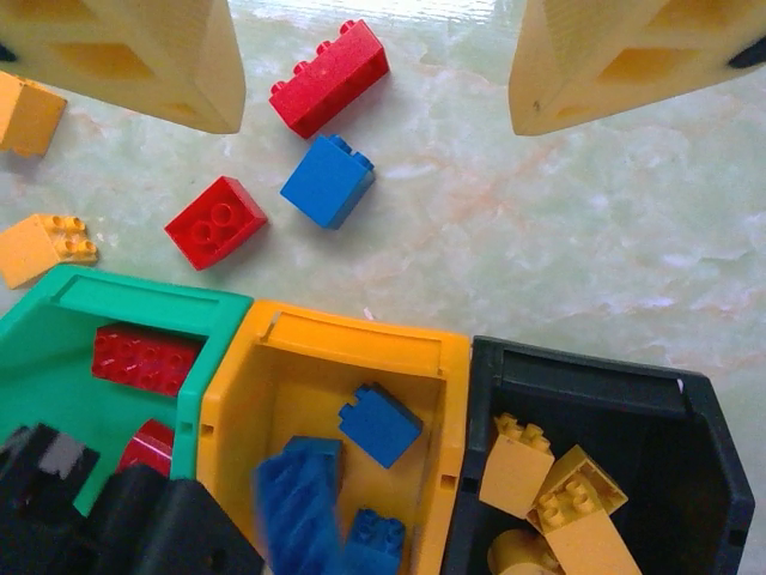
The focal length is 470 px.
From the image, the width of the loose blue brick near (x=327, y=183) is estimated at 3.7cm.
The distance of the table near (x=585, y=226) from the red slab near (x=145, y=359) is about 26.7cm.
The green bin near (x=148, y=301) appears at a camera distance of 25.9cm.
